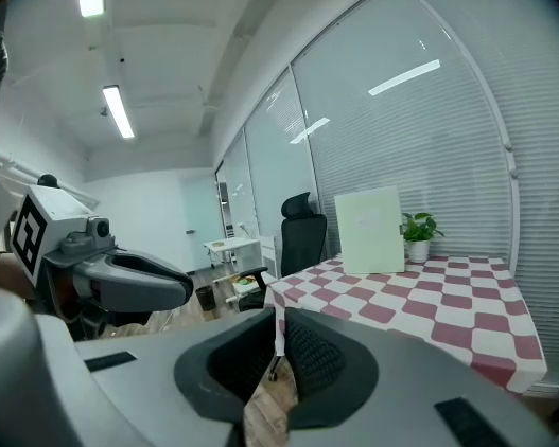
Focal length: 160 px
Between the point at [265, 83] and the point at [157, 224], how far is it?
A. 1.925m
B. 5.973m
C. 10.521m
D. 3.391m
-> D
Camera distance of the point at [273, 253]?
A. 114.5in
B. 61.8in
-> B
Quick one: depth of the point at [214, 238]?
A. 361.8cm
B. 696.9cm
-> A
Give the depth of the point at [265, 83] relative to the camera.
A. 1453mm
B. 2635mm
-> A
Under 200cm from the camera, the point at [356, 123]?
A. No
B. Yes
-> B
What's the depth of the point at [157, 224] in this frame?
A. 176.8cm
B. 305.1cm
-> B
